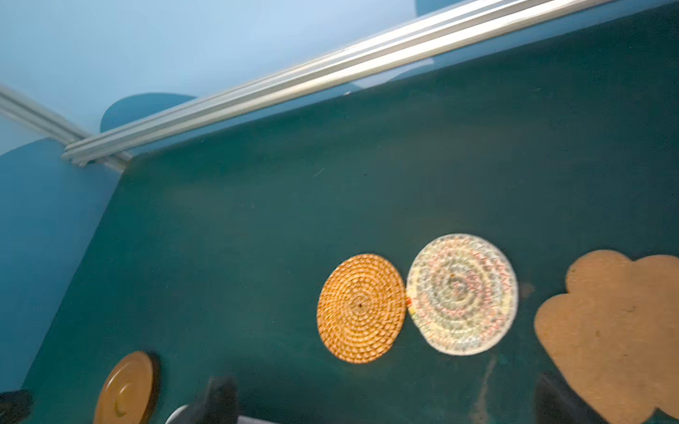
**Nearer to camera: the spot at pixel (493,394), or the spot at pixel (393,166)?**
It's the spot at pixel (493,394).

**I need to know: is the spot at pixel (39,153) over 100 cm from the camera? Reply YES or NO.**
NO.

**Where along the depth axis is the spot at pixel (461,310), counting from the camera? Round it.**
Close to 28 cm.

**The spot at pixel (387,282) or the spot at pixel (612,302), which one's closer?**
The spot at pixel (612,302) is nearer.

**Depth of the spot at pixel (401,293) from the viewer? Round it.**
The spot at pixel (401,293) sits about 32 cm away.

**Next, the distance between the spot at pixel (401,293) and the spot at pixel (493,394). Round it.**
Around 12 cm.

